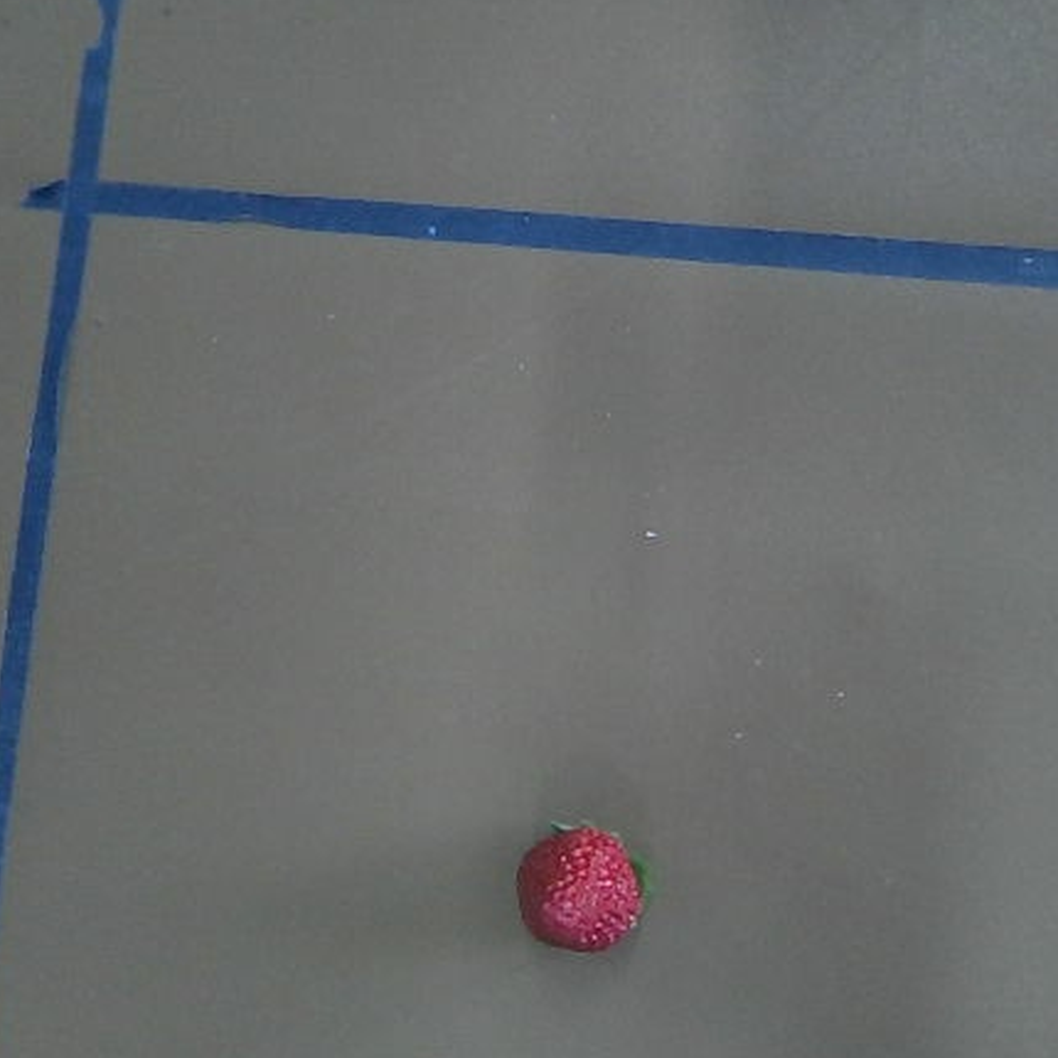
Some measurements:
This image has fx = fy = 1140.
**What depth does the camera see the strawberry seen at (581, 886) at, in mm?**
286 mm

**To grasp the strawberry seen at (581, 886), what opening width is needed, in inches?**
1.3 in

